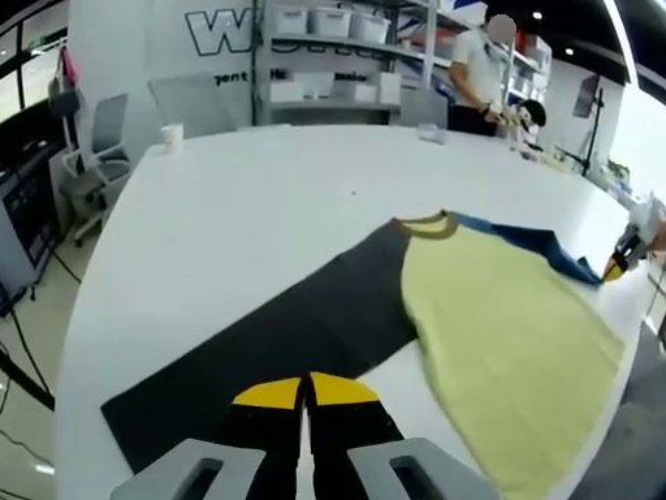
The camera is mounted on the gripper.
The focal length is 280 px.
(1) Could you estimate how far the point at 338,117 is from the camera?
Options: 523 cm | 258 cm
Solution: 258 cm
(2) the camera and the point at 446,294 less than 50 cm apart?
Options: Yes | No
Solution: Yes
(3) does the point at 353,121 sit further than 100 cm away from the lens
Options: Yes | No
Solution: Yes
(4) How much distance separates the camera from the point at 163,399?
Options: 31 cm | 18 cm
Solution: 18 cm
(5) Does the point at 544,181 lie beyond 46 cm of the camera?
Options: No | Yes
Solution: Yes
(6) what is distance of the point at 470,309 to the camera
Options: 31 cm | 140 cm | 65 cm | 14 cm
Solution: 31 cm
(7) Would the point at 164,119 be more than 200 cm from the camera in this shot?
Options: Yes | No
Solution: No
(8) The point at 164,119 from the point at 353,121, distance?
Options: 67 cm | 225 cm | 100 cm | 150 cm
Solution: 225 cm
